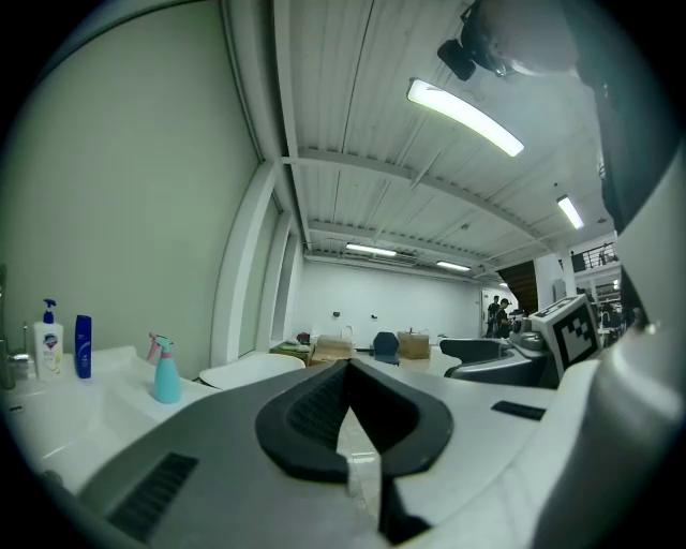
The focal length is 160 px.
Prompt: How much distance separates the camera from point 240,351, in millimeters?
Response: roughly 1527 millimeters

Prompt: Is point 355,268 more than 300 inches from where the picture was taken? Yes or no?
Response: no

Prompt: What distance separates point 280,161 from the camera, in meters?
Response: roughly 1.543 meters

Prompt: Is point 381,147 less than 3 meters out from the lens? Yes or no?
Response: yes

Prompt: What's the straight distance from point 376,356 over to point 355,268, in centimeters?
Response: roughly 262.2 centimeters

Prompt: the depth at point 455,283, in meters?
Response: roughly 4.704 meters

